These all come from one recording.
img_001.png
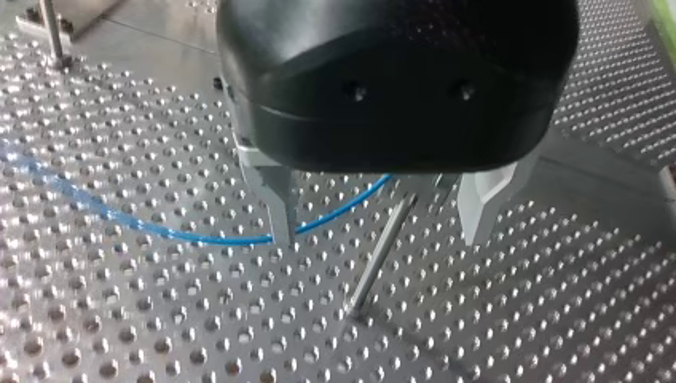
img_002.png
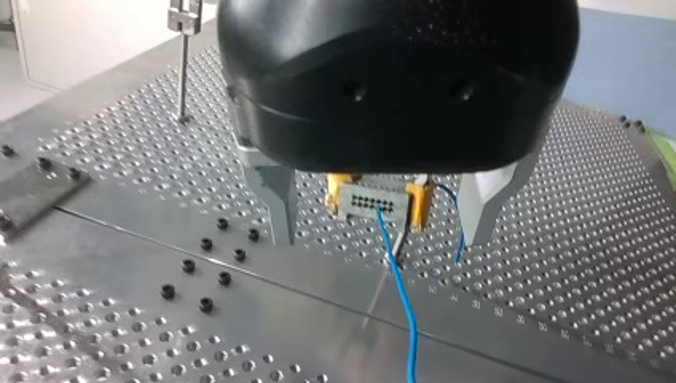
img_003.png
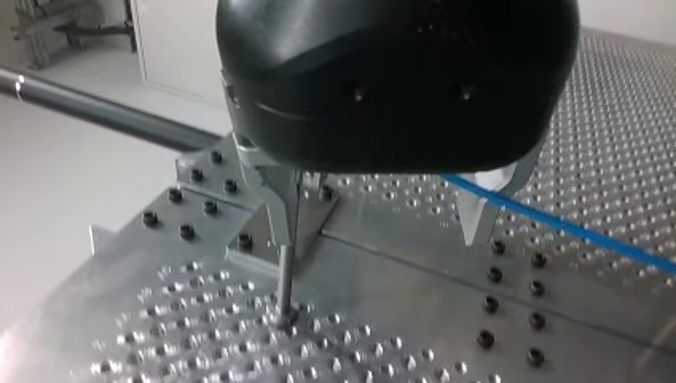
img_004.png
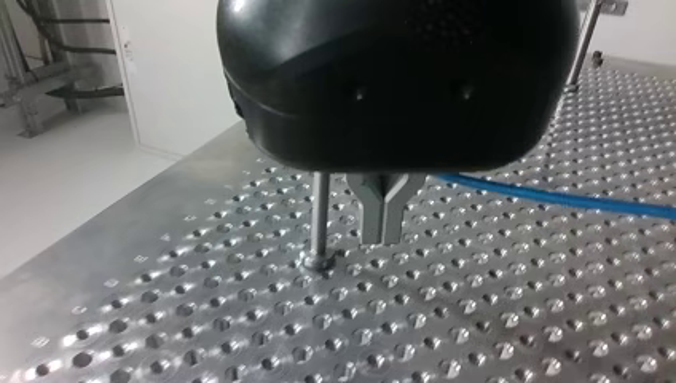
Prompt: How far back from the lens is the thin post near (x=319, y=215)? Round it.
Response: 24 centimetres

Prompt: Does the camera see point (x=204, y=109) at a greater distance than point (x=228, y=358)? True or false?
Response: true

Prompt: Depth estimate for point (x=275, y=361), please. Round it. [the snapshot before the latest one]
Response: 28 centimetres

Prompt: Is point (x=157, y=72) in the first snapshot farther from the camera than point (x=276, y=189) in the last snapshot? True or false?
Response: true

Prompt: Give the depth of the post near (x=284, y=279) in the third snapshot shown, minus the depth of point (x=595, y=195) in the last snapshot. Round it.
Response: -6 centimetres

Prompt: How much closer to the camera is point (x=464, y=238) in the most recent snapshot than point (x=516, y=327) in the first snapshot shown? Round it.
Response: 5 centimetres

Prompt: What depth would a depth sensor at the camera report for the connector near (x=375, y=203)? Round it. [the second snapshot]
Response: 31 centimetres

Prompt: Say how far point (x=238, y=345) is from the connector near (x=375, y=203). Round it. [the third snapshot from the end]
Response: 14 centimetres

